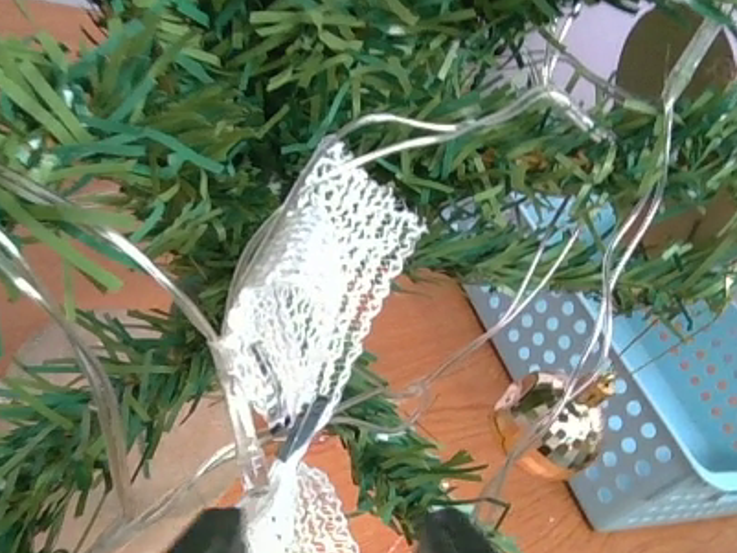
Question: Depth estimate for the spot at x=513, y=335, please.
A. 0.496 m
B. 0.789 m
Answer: A

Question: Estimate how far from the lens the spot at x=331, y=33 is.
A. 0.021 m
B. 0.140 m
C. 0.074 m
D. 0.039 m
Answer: B

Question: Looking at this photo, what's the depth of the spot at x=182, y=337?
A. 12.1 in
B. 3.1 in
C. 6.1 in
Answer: C

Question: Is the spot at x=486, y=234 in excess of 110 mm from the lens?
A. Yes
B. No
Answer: A

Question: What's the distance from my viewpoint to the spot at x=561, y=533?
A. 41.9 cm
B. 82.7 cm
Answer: A

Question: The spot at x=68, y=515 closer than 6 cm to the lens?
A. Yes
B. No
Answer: B

